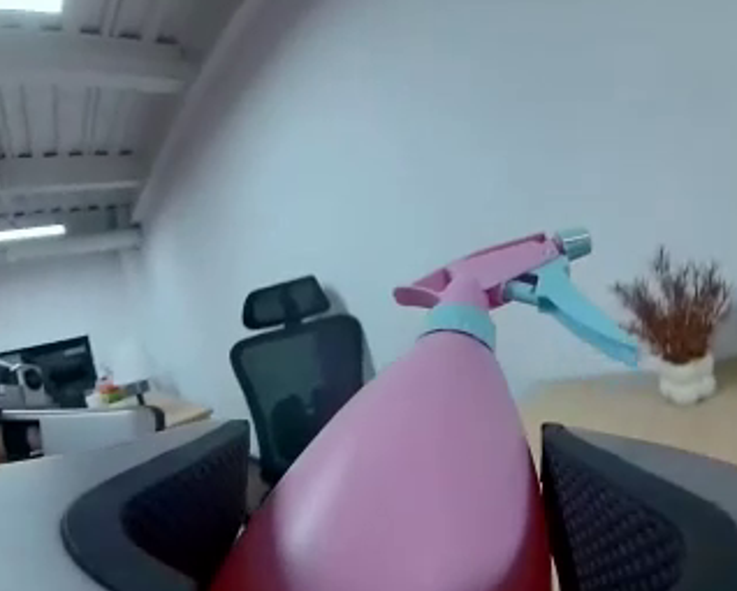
What depth does the camera see the spot at (434, 200) at?
Answer:
1.31 m.
From the camera, how far is the spot at (121, 198)?
Answer:
5.16 m.
how far is the spot at (388, 47) from the spot at (297, 77) in real life
Answer:
0.69 m.
Tell me which of the spot at (388, 47) and the spot at (603, 371) is more distant from the lens.
Answer:
The spot at (388, 47).
How far does the spot at (399, 188) lie from the point of view of this shot?
Answer:
1.42 m.
